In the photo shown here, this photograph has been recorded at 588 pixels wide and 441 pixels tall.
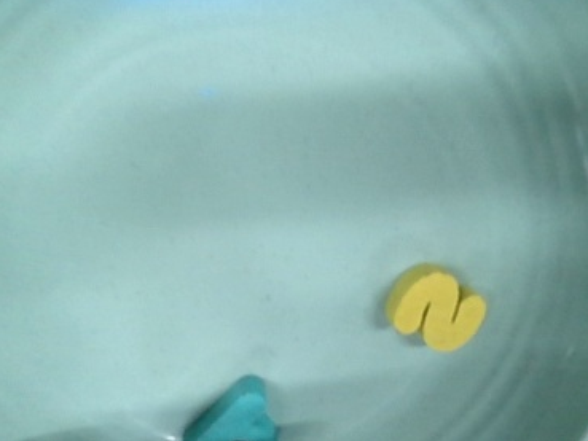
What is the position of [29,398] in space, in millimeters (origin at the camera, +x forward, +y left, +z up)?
(161, 70, -47)

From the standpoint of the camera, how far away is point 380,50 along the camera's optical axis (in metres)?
0.145

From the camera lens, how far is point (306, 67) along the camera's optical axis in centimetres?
14.5

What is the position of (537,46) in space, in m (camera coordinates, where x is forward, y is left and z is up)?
(0.140, -0.055, 0.039)

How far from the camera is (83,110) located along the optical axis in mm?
143

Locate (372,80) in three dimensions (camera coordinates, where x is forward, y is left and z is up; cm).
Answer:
(14.7, -1.8, 3.3)

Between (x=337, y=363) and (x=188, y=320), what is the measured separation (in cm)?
4.3

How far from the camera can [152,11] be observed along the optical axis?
138 millimetres

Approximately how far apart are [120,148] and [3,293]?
0.047m

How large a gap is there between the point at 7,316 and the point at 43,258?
1.8cm

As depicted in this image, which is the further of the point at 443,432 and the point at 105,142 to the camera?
the point at 443,432

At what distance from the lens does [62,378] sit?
0.529 feet

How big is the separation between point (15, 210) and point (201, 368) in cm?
6.2

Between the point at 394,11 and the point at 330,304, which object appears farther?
the point at 330,304

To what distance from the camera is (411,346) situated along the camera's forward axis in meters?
0.170

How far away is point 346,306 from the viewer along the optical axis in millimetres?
165

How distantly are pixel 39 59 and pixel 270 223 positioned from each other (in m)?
0.064

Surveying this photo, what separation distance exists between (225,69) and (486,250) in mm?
81

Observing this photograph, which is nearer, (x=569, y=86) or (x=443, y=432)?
(x=569, y=86)

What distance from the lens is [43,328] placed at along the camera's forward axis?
157 mm

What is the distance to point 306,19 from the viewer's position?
14.2cm
